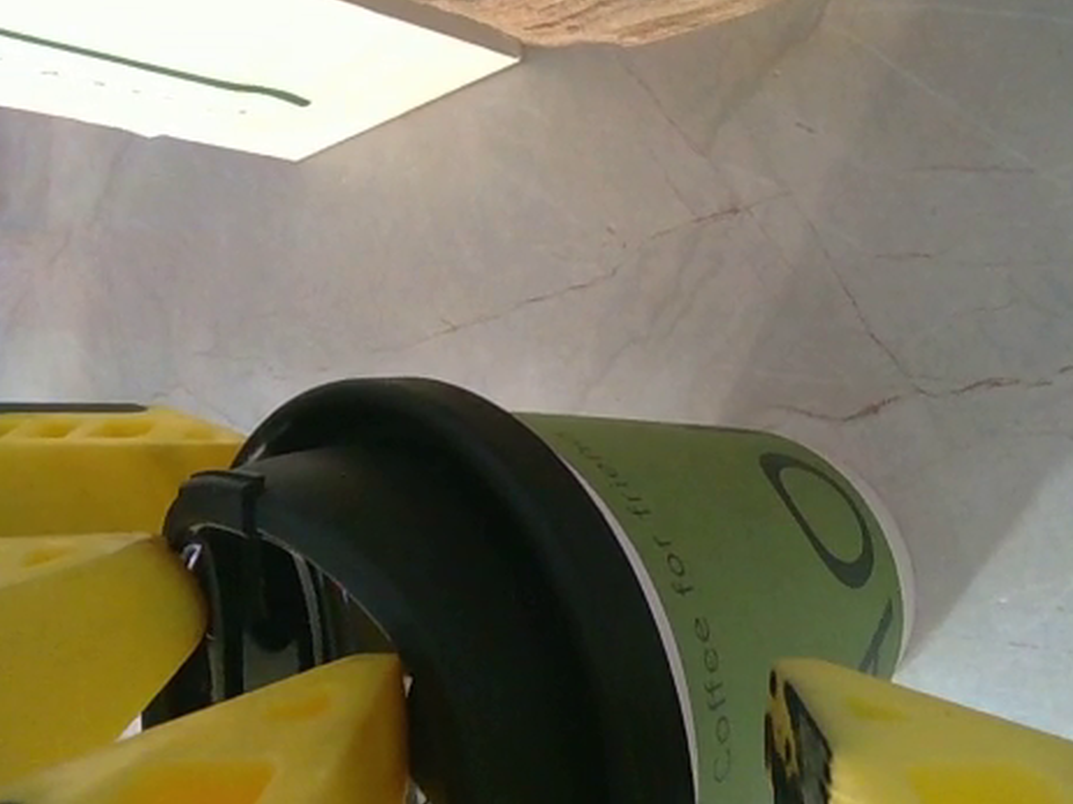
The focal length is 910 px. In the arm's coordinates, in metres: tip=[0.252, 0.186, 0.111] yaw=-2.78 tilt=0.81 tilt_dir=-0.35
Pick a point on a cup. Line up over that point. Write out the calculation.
Cup: at (761, 545)
Where the gripper would land: (590, 706)
Offset right in the image ≈ 0.000 m
Offset up in the image ≈ 0.011 m
Image right, in the arm's axes = (cos(yaw), sin(yaw)) = (cos(-2.78), sin(-2.78)) = (-0.935, -0.354)
Image up, in the arm's axes = (-sin(yaw), cos(yaw)) = (0.354, -0.935)
Move = offset right × image right + offset up × image up = 0.000 × (-0.935, -0.354) + 0.011 × (0.354, -0.935) = (0.004, -0.010) m
Target = tip + move = (0.252, 0.186) + (0.004, -0.010) = (0.256, 0.176) m
Distance to move = √(0.004² + (-0.010)²) = 0.011 m
Lined up already (within 0.02 m)? 0.011 < 0.02, so yes
